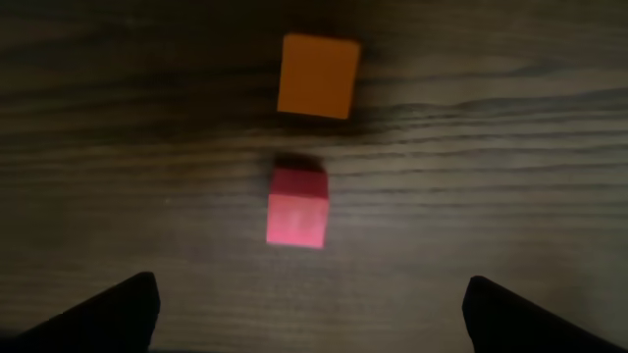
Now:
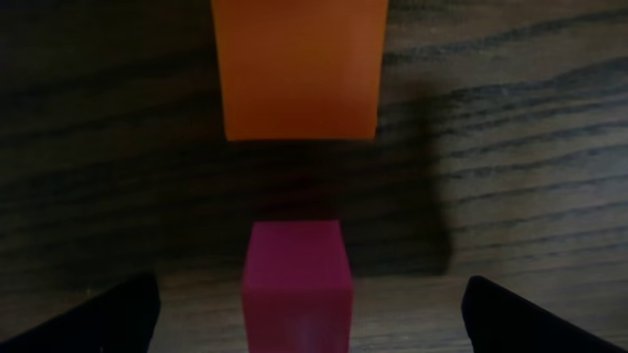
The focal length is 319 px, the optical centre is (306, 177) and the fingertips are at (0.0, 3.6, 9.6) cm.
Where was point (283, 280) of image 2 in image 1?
[290, 193]
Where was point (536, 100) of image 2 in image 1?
[448, 114]
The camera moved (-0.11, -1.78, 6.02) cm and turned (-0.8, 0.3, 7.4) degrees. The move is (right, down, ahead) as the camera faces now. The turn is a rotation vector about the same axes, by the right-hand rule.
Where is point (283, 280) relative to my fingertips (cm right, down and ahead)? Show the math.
Match in image 1: (290, 193)
Lens distortion: small
Without the rotation = (290, 193) rotated by (0.8, -0.3, -7.4) degrees = (290, 191)
Shift in y = 191 - 280 = -89 px
Pixels from centre = 191 - 177 = 14 px
Depth = (focal length * move down - pixels from centre * move ahead) / shift = (319 * (-1.78) - 14 * 6.02) / (-89) = (-567.82 - 84.28) / (-89) = -652.1 / (-89) = 7.3 cm
Right of the camera = (x - centre x) * depth / focal length = (283 - 306) * 7.3 / 319 = -0.5 cm
Down from the camera = (y - centre y) * depth / focal length = (280 - 177) * 7.3 / 319 = 2.4 cm
From the fingertips = (right, down, depth) - fingertips = (-0.5, 2.4, 7.3) - (0.0, 3.6, 9.6) = (-0.5, -1.2, -2.3) cm
Between the fingers? no
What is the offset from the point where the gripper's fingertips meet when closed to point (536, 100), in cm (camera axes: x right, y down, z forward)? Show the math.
Match in image 1: (448, 114)
Lens distortion: small
Without the rotation = (448, 114) rotated by (0.8, -0.3, -7.4) degrees = (437, 92)
Shift in x = 437 - 536 = -99 px
Pixels from centre = 437 - 306 = 131 px
Depth = (focal length * move right - pixels from centre * move ahead) / shift = (319 * (-0.11) - 131 * 6.02) / (-99) = (-35.09 - 788.62) / (-99) = -823.71 / (-99) = 8.3 cm
Right of the camera = (x - centre x) * depth / focal length = (536 - 306) * 8.3 / 319 = 6.0 cm
Down from the camera = (y - centre y) * depth / focal length = (100 - 177) * 8.3 / 319 = -2.0 cm
From the fingertips = (right, down, depth) - fingertips = (6.0, -2.0, 8.3) - (0.0, 3.6, 9.6) = (6.0, -5.6, -1.3) cm
Between the fingers? no
